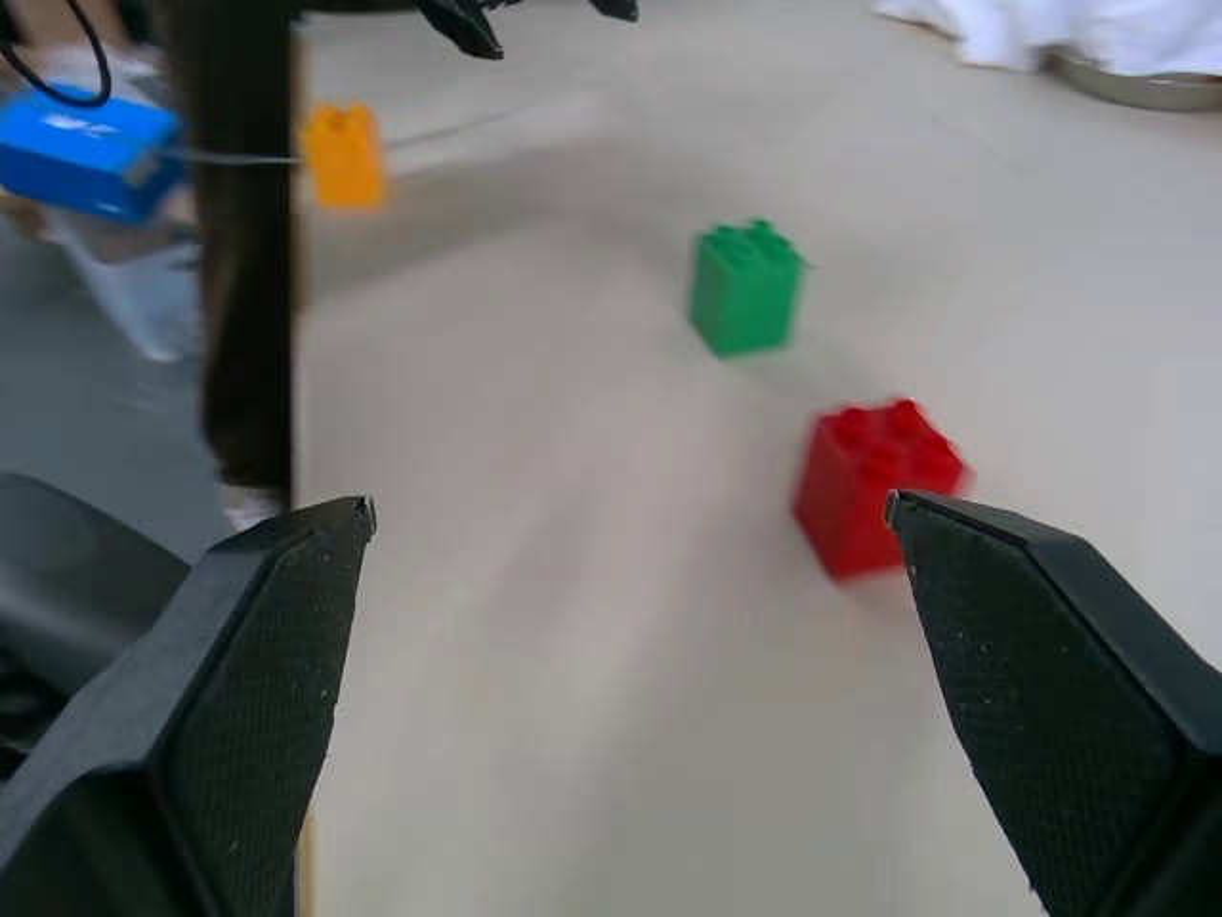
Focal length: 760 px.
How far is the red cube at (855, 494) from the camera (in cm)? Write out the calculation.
True size ~ 4.6 cm
Opposite edges: (806, 537), (935, 427)
Apparent size = sqrt((935 - 806)**2 + (537 - 427)**2) = 170 px
Depth = focal length * true size / apparent size = 760 * 4.6 / 170 = 20.6 cm
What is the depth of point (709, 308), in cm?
28.5
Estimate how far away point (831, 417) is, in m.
0.21
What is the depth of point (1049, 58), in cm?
55.5
